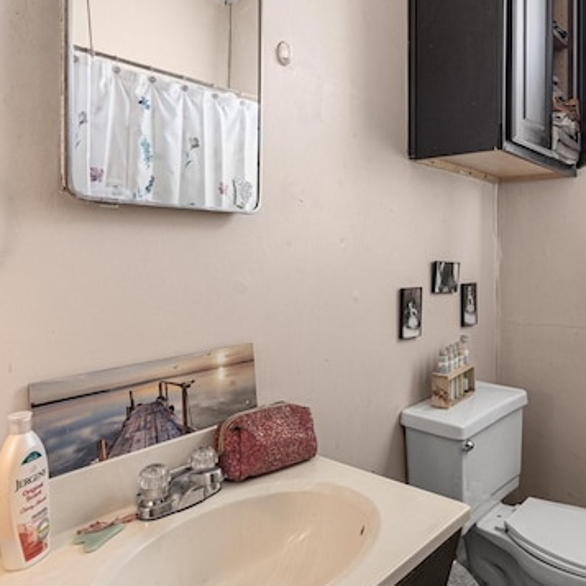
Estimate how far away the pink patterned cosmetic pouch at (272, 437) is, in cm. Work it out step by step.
Edge pixels: (215, 451), (314, 423)
Real size ≈ 20.6 cm
Apparent size = √((314 - 215)² + (451 - 423)²) = 103 px
Focal length ≈ 530 px
Depth = focal length × real size / apparent size = 530 × 20.6 / 103 = 106.0 cm
